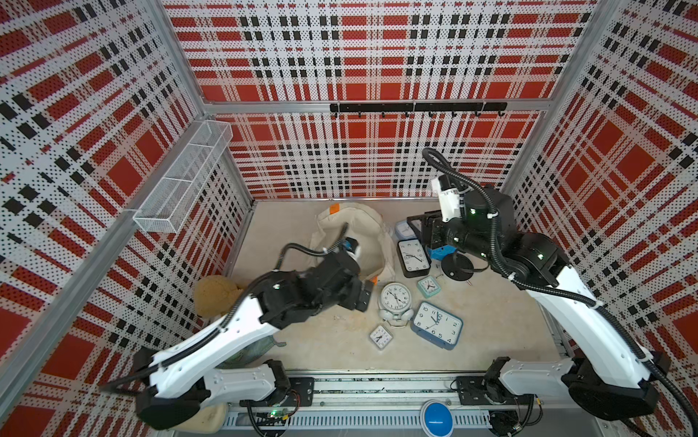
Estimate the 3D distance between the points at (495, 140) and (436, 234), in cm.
72.5
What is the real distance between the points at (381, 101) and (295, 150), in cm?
39.2
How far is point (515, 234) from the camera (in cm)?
44.7
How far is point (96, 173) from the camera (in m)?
0.56
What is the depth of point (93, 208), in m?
0.56
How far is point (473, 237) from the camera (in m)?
0.47
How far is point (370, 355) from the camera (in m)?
0.82
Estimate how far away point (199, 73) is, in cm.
84.3
